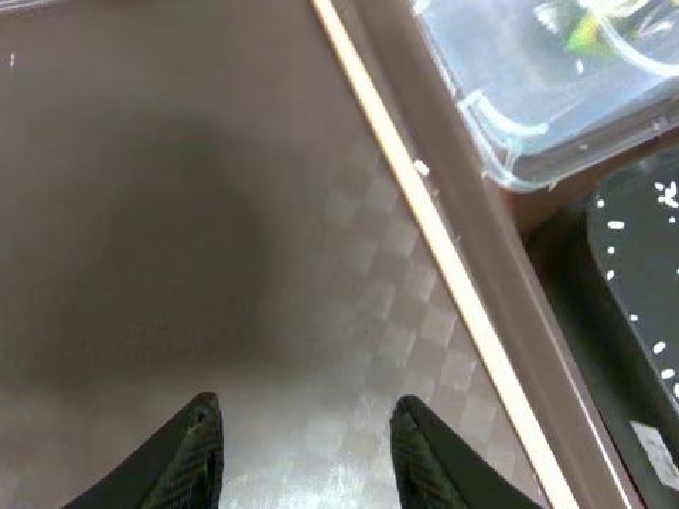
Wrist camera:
the spot at pixel x=355, y=215 z-depth - 17.0 cm.
the spot at pixel x=415, y=164 depth from viewpoint - 17.9 cm.
depth at the spot at pixel x=382, y=267 - 16.8 cm.
the spot at pixel x=384, y=406 depth estimate - 15.9 cm.
